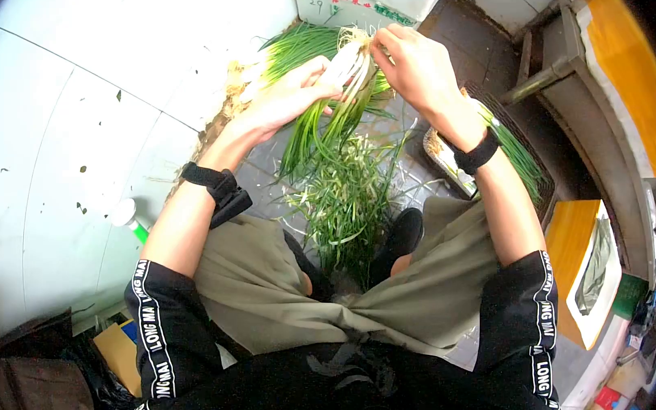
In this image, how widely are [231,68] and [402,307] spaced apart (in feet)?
2.549

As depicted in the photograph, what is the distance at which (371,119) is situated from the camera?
2.582 feet

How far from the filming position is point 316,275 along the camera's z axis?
77.2 cm

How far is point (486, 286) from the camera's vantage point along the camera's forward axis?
29.6cm

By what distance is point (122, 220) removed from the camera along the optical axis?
44.5 cm

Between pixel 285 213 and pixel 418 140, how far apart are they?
20.40 inches

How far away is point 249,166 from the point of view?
78.0 centimetres

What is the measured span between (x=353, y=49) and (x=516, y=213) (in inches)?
11.26

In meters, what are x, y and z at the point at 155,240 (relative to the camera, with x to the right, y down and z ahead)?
(-0.197, 0.038, 0.232)

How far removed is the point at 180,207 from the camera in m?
0.240

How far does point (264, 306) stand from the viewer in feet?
1.107

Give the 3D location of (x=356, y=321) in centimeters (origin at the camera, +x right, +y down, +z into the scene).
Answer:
(5.1, 20.1, 39.6)

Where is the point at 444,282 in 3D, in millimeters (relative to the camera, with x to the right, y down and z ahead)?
(199, 126, 370)

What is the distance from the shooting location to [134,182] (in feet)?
1.720

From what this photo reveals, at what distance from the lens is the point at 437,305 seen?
1.246ft

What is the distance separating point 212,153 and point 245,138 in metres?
0.042
